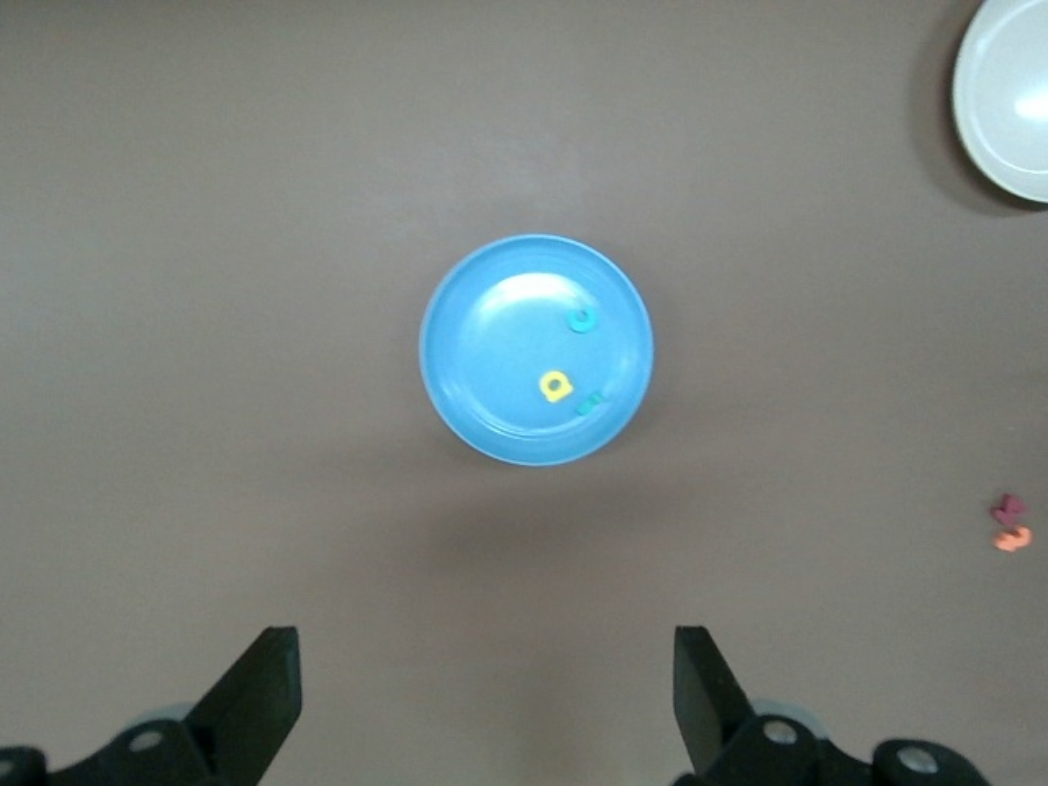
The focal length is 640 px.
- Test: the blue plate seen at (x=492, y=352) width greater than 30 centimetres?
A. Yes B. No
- B
